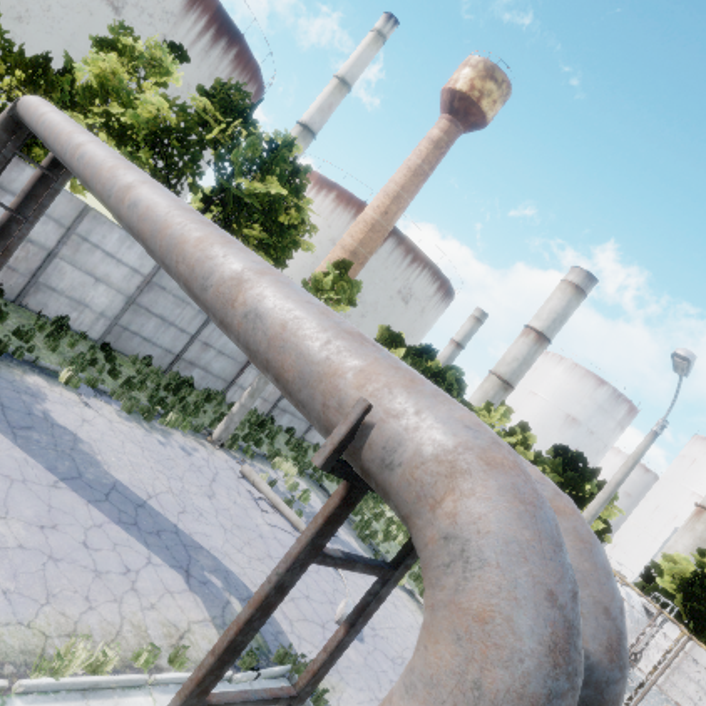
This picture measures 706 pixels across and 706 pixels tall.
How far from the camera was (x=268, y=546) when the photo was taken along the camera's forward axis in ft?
44.4

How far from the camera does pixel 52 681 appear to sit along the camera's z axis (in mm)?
6086

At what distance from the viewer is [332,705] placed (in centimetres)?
974

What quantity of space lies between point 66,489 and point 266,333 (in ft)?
27.8

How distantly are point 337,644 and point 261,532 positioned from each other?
1105cm

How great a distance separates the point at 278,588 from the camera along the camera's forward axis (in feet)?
8.99

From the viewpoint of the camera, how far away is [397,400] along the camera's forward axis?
8.10ft

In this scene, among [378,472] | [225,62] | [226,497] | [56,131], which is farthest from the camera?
[225,62]

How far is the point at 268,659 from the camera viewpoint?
9549 mm

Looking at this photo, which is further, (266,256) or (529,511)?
(266,256)

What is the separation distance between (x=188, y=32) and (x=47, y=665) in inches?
3168

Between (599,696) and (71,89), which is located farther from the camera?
(71,89)

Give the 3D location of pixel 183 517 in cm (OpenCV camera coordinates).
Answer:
(-377, 362, 1173)

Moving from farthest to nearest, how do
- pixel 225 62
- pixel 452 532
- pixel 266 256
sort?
pixel 225 62, pixel 266 256, pixel 452 532

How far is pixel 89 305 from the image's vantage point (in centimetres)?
1702

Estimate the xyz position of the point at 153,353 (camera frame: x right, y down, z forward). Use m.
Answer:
(-7.38, 0.02, 19.29)

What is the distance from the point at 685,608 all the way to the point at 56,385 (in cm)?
4228

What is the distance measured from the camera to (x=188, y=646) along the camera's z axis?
306 inches

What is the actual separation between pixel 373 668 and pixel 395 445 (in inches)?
456

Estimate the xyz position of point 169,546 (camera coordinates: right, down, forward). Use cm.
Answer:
(-361, 377, 1041)

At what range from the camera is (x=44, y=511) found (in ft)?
28.5

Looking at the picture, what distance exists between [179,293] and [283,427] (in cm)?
927

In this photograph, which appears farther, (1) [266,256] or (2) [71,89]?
(1) [266,256]
